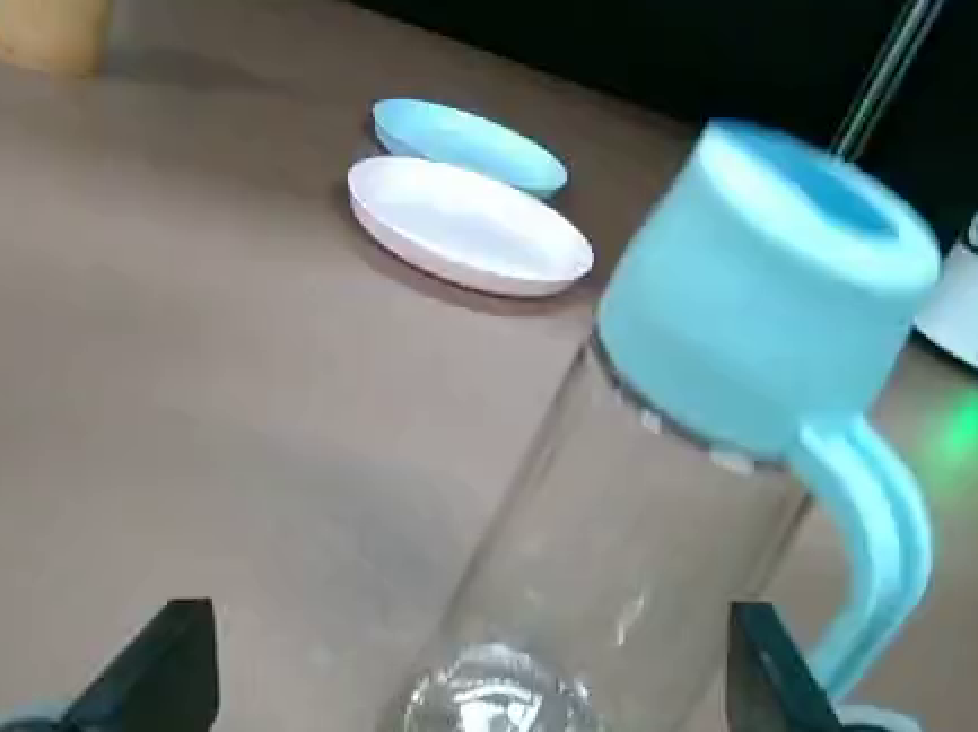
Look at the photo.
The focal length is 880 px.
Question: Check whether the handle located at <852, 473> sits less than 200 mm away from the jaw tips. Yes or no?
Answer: yes

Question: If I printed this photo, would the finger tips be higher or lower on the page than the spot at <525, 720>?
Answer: higher

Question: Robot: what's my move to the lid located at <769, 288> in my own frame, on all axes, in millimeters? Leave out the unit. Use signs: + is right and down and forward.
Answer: 57, -56, 27

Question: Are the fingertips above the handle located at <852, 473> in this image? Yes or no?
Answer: no

